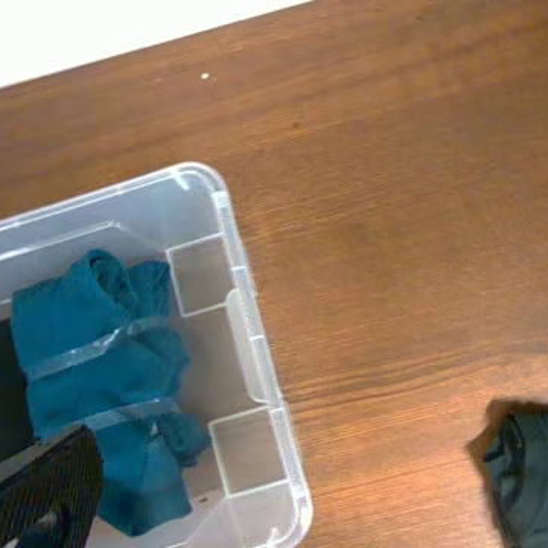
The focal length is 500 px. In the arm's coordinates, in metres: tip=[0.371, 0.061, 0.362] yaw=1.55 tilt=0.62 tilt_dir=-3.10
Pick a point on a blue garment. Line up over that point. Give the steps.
Blue garment: at (87, 303)
Going straight down, the gripper lands at: (352, 384)
Offset right in the image ≈ -0.216 m
Offset up in the image ≈ 0.064 m
Image right, in the arm's axes = (cos(yaw), sin(yaw)) = (cos(1.55), sin(1.55)) = (0.021, 1.000)
Image up, in the arm's axes = (-sin(yaw), cos(yaw)) = (-1.000, 0.021)
Move = offset right × image right + offset up × image up = -0.216 × (0.021, 1.000) + 0.064 × (-1.000, 0.021) = (-0.069, -0.215) m
New position = tip + move = (0.371, 0.061) + (-0.069, -0.215) = (0.302, -0.154) m
Length of the move = √((-0.069)² + (-0.215)²) = 0.226 m
Lined up to begin with (within 0.02 m)? 0.226 ≥ 0.02, so no
